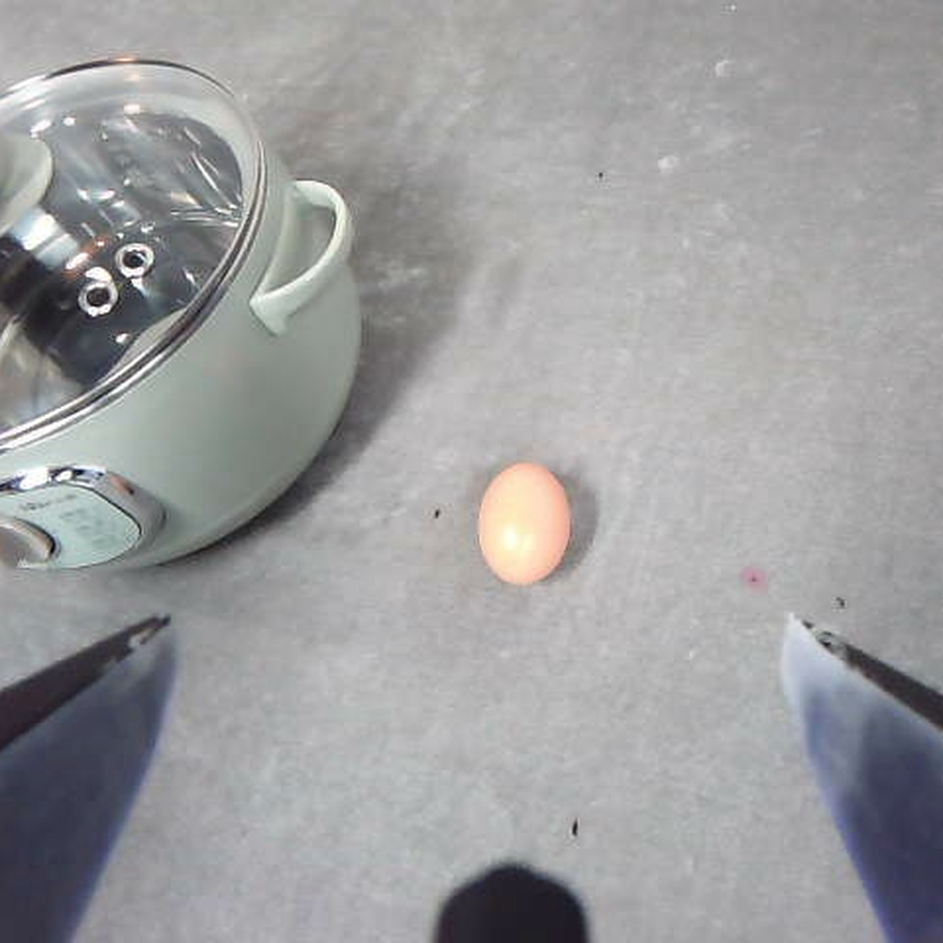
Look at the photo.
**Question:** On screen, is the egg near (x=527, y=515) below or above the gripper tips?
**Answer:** above

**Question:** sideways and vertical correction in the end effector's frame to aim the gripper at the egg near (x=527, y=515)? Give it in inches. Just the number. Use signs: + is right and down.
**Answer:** 0.5, 3.6

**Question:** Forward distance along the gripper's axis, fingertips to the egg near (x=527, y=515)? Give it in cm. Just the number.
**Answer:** 25.7

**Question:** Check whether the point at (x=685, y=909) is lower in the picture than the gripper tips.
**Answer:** yes

